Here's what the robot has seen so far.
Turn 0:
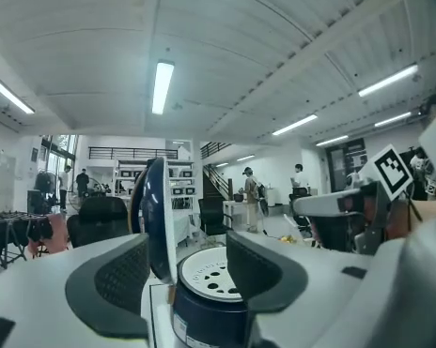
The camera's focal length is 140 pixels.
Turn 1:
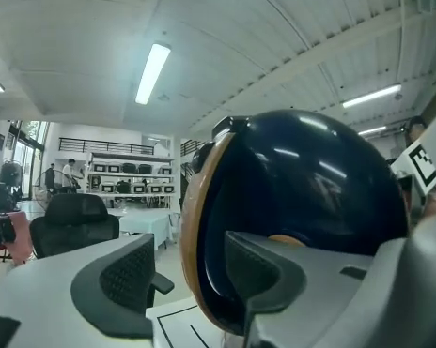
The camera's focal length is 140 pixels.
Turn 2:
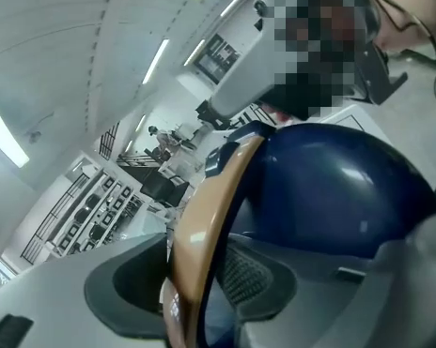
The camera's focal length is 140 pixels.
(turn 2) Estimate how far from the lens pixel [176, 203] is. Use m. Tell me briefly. Estimated at 2.13m.
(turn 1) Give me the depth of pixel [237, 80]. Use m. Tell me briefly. Close to 2.09m.
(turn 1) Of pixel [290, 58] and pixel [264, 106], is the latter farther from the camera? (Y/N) Y.
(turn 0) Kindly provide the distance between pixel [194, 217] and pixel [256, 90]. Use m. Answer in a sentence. My estimate is 3.28m.
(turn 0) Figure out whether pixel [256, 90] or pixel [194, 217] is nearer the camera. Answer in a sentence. Pixel [256, 90] is closer.
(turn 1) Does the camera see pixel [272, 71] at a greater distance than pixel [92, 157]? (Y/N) N.
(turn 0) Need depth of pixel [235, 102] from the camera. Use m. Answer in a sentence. That's 2.76m.
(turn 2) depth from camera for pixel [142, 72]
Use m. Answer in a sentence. It's roughly 2.86m from the lens.
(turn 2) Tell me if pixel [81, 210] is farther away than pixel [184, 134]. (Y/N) N.
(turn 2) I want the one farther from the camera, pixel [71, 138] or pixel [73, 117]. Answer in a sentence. Pixel [71, 138] is further.
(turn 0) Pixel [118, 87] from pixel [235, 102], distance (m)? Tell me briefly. About 2.22m apart.
